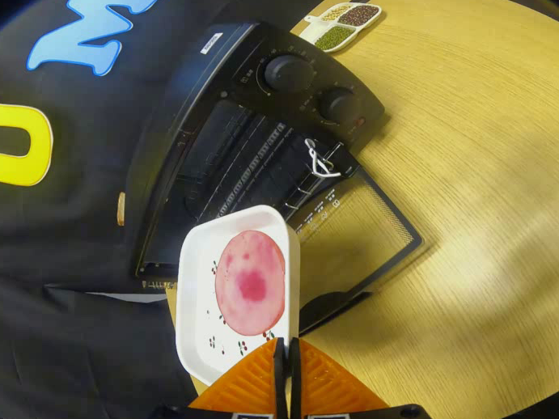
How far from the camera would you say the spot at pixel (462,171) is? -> 19.1 centimeters.
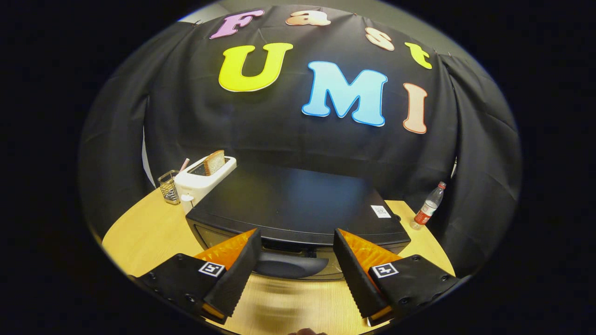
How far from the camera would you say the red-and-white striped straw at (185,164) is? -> 39.1 centimeters.
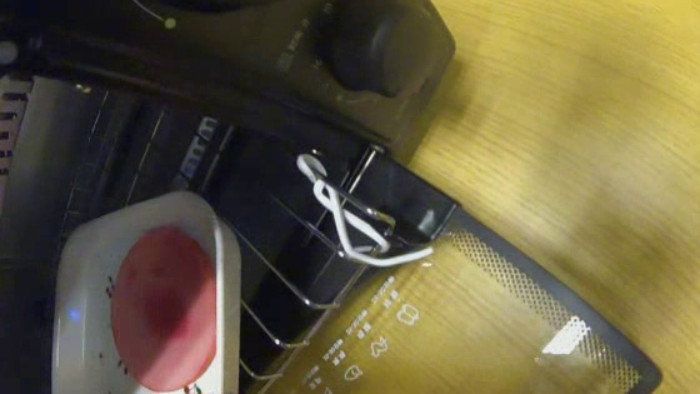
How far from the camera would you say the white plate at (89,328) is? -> 17.0 centimeters.
